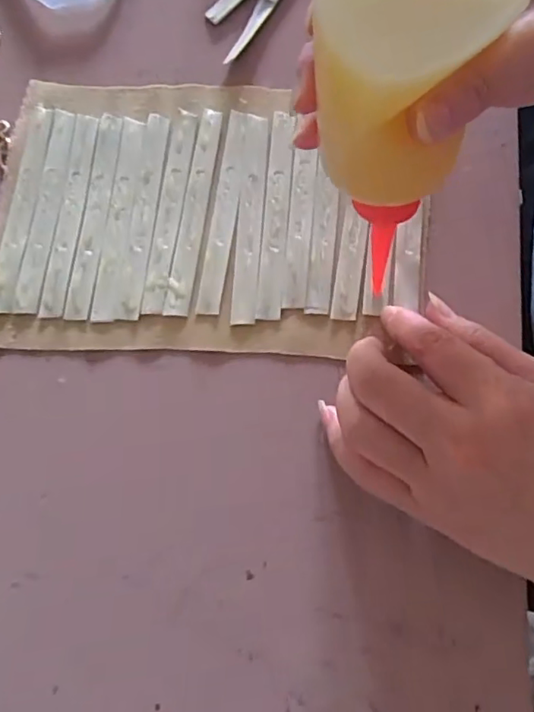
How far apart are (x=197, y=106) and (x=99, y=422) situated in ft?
0.580

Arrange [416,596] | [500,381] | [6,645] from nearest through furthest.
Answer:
[500,381], [416,596], [6,645]

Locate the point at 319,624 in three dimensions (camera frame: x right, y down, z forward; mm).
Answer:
(26, 113, 283)

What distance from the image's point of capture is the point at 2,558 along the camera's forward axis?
1.010ft

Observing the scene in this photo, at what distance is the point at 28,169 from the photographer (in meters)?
0.325

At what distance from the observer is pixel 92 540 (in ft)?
0.992

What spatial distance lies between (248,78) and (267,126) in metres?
0.032

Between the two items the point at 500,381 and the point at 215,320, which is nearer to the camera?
the point at 500,381

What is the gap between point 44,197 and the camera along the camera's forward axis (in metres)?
0.321

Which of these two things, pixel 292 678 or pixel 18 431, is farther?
pixel 18 431

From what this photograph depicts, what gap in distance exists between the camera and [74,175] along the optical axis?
0.320m

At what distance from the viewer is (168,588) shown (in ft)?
0.962

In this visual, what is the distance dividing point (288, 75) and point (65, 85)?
131 mm

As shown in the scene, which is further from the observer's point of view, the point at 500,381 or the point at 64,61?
the point at 64,61

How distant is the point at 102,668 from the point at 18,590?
52 mm

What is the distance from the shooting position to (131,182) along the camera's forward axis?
31.5cm

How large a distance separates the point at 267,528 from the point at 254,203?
0.160m

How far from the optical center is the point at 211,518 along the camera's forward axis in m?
0.295

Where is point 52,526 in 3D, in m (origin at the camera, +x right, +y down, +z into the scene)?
(-0.097, 0.073, 0.307)

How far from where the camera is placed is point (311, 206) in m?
0.298

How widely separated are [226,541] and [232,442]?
4.3cm

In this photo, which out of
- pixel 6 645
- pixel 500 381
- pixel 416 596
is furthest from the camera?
pixel 6 645

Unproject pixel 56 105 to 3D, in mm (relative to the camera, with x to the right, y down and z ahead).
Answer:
(-121, -148, 327)
